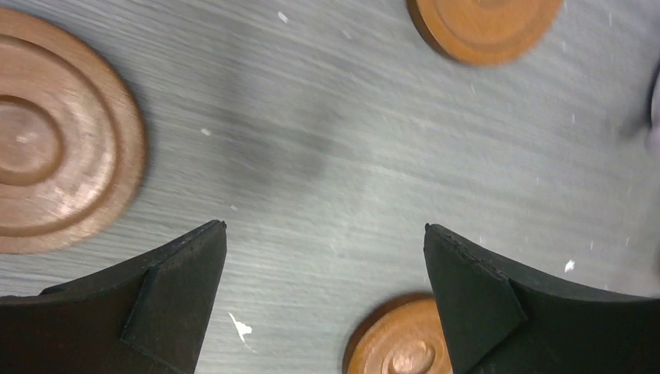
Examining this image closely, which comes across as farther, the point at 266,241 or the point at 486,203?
the point at 486,203

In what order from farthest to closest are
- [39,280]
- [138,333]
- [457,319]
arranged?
[39,280], [457,319], [138,333]

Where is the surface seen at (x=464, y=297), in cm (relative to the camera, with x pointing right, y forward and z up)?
(4.3, 10.6, -3.4)

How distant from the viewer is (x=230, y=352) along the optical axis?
219 mm

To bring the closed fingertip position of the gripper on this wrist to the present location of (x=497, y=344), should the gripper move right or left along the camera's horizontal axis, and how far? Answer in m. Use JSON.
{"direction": "right", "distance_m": 0.045}

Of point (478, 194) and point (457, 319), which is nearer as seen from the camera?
point (457, 319)

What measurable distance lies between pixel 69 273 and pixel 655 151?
1.438 ft

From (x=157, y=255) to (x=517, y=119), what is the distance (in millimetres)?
241

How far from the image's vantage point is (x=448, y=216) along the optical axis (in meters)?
0.242

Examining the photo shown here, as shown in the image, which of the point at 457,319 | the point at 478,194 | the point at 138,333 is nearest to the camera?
the point at 138,333

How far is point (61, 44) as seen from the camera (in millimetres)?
144

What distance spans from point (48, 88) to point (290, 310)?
177 millimetres

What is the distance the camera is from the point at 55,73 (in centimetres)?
14.6

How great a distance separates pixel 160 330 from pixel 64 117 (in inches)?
4.73

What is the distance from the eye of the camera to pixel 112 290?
7.4cm

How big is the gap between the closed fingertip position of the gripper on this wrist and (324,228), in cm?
6.7

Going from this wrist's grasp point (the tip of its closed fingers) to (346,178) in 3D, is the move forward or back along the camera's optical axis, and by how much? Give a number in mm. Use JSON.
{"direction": "forward", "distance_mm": 62}

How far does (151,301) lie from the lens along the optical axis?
8.7 cm

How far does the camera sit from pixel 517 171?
0.250 m

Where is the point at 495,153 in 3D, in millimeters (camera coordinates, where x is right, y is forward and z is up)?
(118, 239, 25)

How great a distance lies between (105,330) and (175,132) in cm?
12.6

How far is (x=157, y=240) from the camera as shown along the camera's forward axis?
188 mm

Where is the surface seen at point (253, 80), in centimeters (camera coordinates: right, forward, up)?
(-4.1, 18.0, 5.8)

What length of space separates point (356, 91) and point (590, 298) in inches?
6.31

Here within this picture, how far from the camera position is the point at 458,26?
0.196 metres

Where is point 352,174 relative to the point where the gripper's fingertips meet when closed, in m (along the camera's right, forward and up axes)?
(0.017, 0.062, 0.027)

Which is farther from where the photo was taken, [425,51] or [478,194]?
[478,194]
